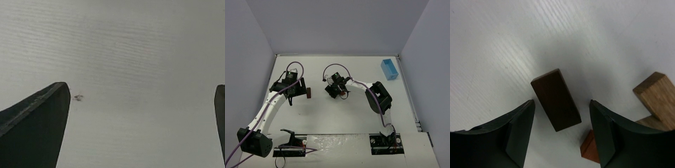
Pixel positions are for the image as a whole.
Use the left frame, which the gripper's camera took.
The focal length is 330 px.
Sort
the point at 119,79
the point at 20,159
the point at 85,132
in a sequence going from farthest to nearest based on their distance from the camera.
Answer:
the point at 85,132 > the point at 119,79 > the point at 20,159

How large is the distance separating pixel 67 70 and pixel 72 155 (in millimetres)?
89

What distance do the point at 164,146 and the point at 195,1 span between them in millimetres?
149

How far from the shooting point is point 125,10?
0.286m

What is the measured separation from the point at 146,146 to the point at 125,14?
135mm

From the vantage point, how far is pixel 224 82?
313 mm

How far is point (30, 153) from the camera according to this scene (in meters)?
0.113

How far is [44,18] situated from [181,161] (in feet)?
0.649

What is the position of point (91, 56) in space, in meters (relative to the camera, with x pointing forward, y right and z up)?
(0.301, -0.018, 0.025)

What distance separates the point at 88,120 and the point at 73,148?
0.034 m

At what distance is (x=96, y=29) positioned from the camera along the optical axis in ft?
0.958

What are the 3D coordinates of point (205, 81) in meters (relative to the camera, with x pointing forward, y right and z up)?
(0.312, 0.090, 0.002)

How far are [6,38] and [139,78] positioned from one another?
12.3cm

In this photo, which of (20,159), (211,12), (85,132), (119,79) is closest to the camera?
(20,159)

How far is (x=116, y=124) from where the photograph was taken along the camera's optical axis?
12.90 inches

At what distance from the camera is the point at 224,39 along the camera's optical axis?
0.296 meters

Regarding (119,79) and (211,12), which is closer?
(211,12)

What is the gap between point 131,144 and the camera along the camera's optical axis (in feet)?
1.105

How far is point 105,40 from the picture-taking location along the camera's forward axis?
0.296 meters

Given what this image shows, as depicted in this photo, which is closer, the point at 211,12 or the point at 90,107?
the point at 211,12

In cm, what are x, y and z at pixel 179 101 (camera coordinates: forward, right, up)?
(32.0, 6.6, -1.7)

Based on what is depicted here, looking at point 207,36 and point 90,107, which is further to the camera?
point 90,107

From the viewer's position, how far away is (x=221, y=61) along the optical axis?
0.305 meters
